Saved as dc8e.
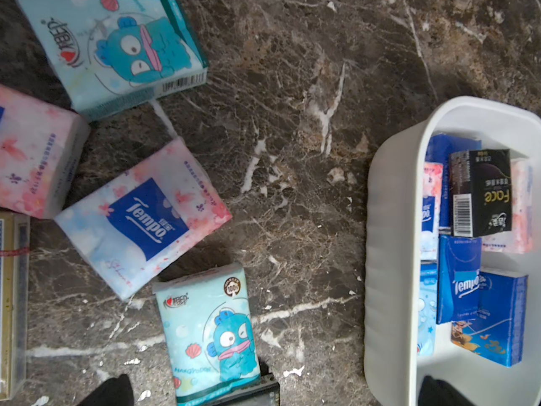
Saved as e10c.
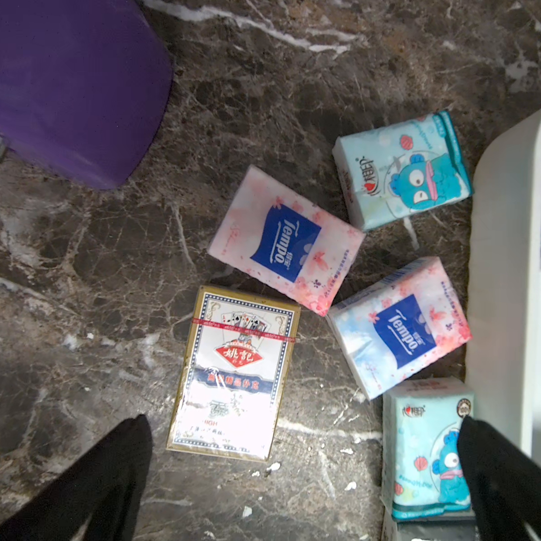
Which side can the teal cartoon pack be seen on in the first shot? left
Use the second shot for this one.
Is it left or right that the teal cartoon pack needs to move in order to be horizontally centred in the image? left
